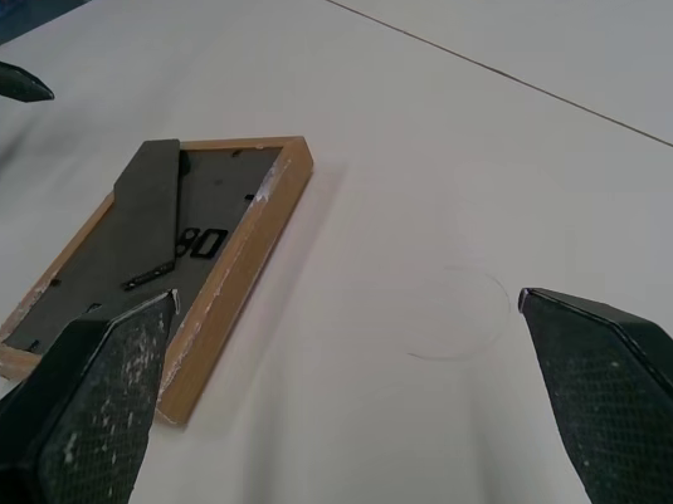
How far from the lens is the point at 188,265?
211 mm

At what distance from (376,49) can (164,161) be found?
167 mm

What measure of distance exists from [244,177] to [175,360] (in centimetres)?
10.1

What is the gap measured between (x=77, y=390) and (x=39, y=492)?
0.012m

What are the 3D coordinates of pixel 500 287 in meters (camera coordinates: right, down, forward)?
(0.059, 0.013, 0.183)

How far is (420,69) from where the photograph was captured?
306 mm

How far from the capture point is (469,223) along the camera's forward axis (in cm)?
20.9

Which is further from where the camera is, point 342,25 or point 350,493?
point 342,25

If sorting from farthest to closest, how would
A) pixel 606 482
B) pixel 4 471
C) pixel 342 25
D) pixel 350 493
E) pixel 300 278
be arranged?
pixel 342 25, pixel 300 278, pixel 350 493, pixel 606 482, pixel 4 471

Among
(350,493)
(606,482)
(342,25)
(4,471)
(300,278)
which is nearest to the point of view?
(4,471)

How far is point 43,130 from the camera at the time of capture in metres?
0.436

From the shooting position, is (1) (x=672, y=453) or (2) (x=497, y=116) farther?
(2) (x=497, y=116)

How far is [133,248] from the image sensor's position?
0.228 meters

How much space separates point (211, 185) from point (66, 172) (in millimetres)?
188

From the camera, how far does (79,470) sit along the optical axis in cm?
6.1

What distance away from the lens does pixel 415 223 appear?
0.719 ft

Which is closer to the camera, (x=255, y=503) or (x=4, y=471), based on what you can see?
(x=4, y=471)

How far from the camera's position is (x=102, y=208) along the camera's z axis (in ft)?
0.868

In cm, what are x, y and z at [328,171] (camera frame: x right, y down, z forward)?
(-0.4, -4.3, 26.4)

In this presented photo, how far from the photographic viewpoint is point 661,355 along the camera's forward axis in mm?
69

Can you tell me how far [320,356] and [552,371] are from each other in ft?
0.348

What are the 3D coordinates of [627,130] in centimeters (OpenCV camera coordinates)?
(12.7, -5.4, 22.1)

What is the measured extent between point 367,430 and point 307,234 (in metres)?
0.104
